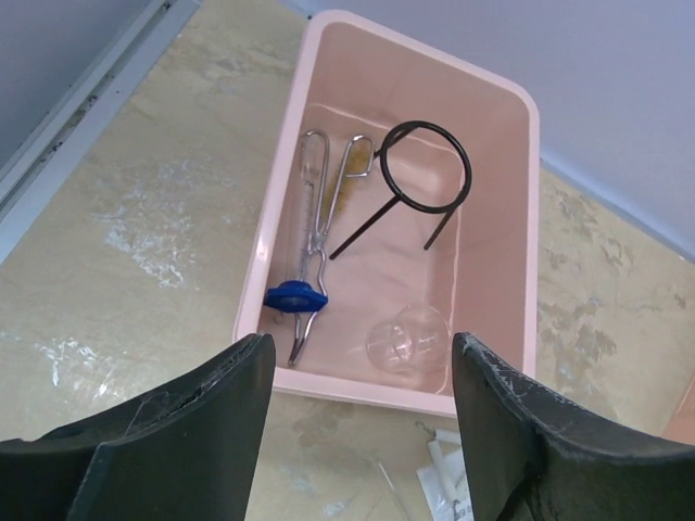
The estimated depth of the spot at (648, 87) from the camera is eighteen inches.
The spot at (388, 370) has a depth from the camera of eighteen inches.
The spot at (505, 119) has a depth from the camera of seventeen inches.
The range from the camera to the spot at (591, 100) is twenty inches.
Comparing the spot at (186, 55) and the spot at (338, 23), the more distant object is the spot at (186, 55).
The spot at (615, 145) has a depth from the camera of twenty-one inches.
